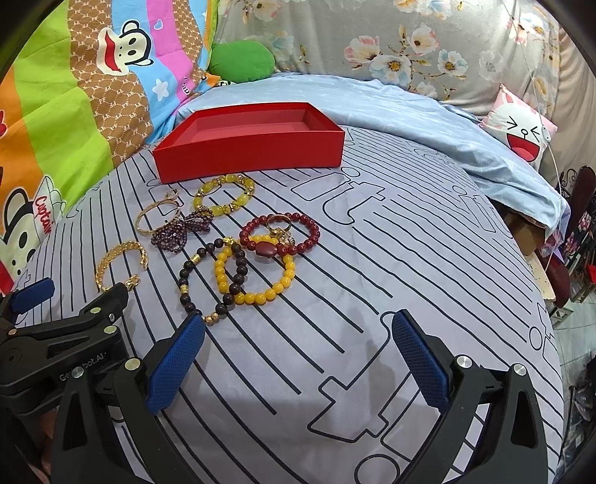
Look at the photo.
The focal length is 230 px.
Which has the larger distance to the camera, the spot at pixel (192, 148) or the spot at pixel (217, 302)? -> spot at pixel (192, 148)
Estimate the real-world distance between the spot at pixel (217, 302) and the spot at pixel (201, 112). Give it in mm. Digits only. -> 423
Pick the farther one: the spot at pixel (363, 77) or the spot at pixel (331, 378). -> spot at pixel (363, 77)
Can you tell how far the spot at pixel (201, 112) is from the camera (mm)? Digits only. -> 383
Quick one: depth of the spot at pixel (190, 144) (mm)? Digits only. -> 231
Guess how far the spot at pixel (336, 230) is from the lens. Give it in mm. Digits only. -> 203
